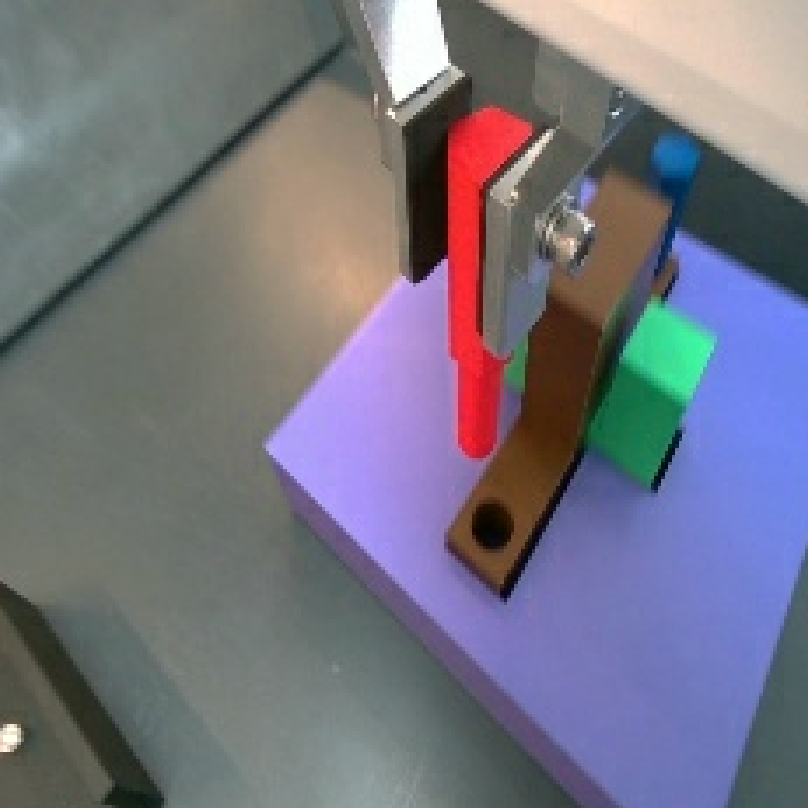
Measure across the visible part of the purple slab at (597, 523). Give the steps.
Real span: about 24.3 cm
Endpoints: (285, 427), (793, 584)
Span in the image = sqrt((793 - 285)^2 + (584 - 427)^2) = 532 px
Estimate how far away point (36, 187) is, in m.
0.389
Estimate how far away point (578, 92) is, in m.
0.101
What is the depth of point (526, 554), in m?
0.262
